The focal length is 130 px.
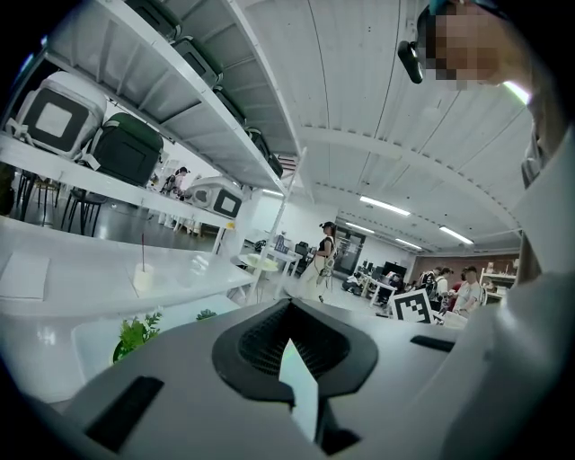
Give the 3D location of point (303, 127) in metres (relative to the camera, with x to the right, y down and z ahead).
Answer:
(0.265, -1.804, 2.027)

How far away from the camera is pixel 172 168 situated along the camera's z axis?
3701mm

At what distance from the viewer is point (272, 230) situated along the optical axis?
4.089 feet

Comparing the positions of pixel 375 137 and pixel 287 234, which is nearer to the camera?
pixel 375 137

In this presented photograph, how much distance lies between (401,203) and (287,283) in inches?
140.58

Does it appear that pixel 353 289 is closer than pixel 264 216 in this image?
Yes

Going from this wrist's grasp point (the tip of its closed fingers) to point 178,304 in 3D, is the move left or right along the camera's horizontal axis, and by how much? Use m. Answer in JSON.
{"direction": "left", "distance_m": 0.519}

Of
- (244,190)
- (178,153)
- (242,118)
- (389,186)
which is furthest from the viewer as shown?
(178,153)

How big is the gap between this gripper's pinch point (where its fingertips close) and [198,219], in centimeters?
56.3

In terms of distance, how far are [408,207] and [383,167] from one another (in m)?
1.663

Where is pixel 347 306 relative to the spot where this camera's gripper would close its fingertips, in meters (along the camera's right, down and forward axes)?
(1.409, 1.791, 2.729)

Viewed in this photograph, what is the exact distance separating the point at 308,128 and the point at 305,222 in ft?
10.253

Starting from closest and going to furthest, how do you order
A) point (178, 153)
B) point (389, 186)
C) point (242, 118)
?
1. point (242, 118)
2. point (389, 186)
3. point (178, 153)

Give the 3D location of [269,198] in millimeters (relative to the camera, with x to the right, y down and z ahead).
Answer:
(-745, -1258, 5207)

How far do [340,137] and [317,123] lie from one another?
17.03 inches

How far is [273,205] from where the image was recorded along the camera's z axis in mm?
5121

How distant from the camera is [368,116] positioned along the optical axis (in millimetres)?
1345

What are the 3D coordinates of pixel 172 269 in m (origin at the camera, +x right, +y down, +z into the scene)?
(-0.697, 0.237, 0.658)

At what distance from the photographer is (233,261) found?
1.484m

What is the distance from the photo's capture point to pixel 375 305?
3340 millimetres

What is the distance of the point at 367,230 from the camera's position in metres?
4.434

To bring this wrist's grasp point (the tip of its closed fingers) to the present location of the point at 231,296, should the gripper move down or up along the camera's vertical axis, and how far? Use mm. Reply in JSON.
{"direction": "down", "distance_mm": 762}

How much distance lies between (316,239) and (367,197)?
230.5 centimetres

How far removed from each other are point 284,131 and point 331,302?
3311mm

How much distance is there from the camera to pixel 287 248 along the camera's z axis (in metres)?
2.594

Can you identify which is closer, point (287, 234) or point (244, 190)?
point (244, 190)

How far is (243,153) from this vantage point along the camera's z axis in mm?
742
